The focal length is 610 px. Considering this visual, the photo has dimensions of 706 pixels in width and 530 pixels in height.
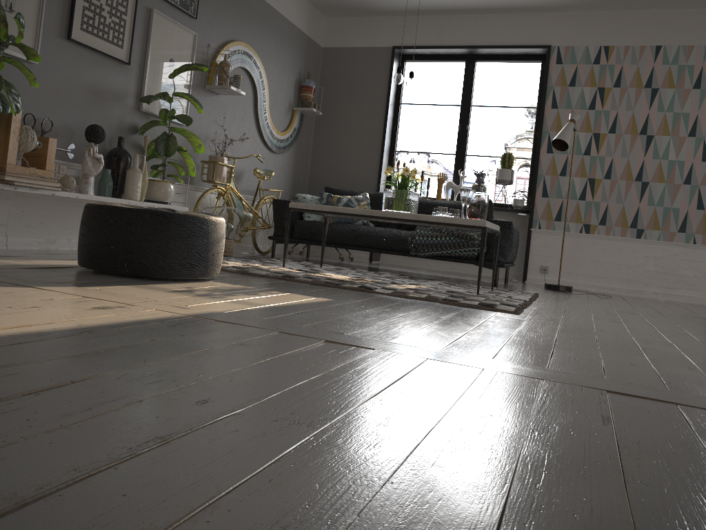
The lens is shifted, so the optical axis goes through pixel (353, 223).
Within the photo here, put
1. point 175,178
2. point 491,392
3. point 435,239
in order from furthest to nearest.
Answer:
point 435,239 → point 175,178 → point 491,392

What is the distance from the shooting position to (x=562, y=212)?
6.61 metres

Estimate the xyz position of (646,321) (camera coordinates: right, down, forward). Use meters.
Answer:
(1.77, 0.59, 3.68)

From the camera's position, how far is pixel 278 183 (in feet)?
22.9

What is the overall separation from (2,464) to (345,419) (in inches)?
21.4

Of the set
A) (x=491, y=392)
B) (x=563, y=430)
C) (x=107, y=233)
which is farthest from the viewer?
(x=107, y=233)

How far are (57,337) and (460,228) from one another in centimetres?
346

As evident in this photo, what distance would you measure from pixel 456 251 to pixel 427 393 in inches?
155

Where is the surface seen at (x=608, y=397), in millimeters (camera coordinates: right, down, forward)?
(632, 430, 1510)

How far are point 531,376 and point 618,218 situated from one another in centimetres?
532

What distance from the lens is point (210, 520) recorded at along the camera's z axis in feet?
2.21

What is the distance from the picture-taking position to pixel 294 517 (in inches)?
27.6

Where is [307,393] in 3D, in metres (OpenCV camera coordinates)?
(-0.09, 0.34, 1.23)

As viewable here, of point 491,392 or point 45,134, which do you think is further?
point 45,134

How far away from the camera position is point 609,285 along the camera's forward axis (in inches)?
252

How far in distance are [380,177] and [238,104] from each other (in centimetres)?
203

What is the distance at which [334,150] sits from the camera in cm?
759

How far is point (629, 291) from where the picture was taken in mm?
6320

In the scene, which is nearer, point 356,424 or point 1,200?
point 356,424

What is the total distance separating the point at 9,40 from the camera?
328cm

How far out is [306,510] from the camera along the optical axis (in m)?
0.72

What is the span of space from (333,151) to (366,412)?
21.5 feet
